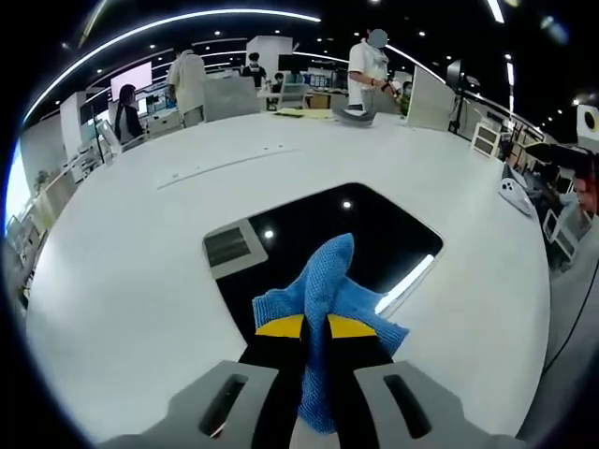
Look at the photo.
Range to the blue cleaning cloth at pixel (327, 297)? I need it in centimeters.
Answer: ~12.2 cm
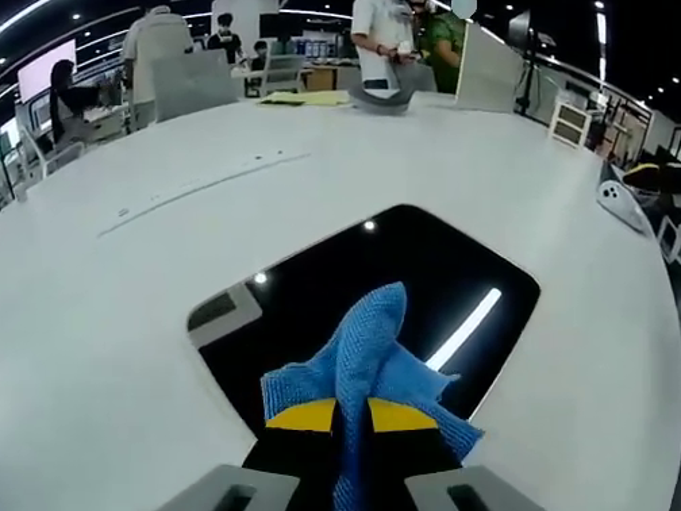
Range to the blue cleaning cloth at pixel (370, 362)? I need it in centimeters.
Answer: ~12.0 cm
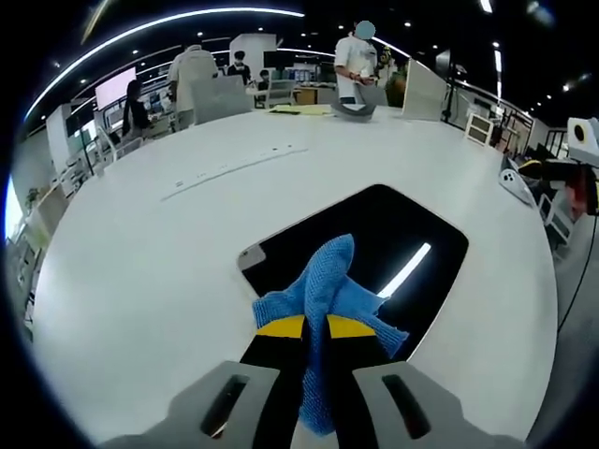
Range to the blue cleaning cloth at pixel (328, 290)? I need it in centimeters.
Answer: ~12.4 cm
